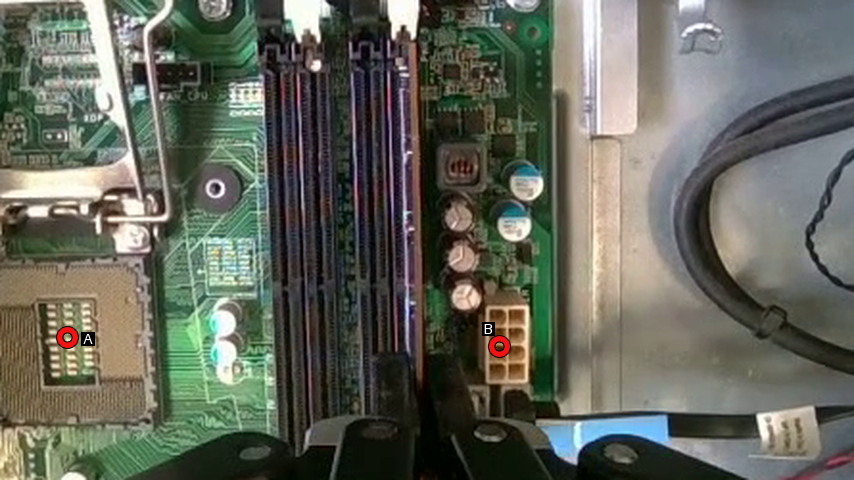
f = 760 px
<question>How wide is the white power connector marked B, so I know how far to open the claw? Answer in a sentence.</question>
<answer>The real-world width of the white power connector marked B is close to 1.1 cm.</answer>
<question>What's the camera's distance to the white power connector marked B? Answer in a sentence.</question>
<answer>In this image, the depth of the white power connector marked B is roughly 17.6 cm.</answer>
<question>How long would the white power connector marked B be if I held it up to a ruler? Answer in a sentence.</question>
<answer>From one end to the other, the white power connector marked B is roughly 2.0 cm.</answer>
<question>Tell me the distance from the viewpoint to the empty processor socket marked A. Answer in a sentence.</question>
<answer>The distance between the lens and the empty processor socket marked A is 18.5 cm.</answer>
